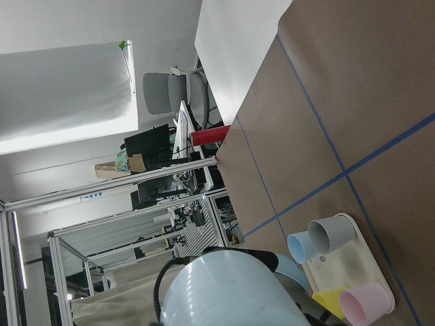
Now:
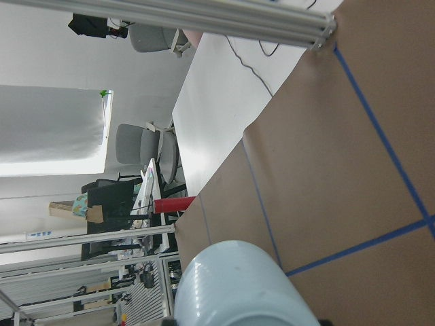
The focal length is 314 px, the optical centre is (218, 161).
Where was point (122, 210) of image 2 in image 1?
[161, 156]
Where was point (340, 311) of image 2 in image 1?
[421, 193]
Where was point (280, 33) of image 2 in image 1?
out of view
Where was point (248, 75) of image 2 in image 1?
out of view
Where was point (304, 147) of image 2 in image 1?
[358, 10]
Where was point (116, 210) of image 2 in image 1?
[156, 157]
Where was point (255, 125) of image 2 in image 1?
[292, 10]
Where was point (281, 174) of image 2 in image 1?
[331, 56]
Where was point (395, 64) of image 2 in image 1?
out of view
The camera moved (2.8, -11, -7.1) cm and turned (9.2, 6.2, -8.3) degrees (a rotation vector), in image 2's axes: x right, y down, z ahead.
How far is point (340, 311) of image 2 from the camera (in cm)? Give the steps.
Match in image 1: (421, 193)
Lens distortion: small
Without the rotation = (421, 193) rotated by (-9.2, -6.2, 8.3) degrees = (372, 268)
Parallax in y = 268 - 311 = -43 px
Pixels from centre = 268 - 161 = 107 px
Depth = (focal length × move down - pixels from centre × move ahead) / parallax = (314 × (-11) - 107 × (-7.1)) / (-43) = (-3454 - (-759.7)) / (-43) = -2694.3 / (-43) = 62.7 cm
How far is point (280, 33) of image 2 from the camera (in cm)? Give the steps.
Match in image 1: out of view, so can't triangulate
Depth ≈ 56.8 cm
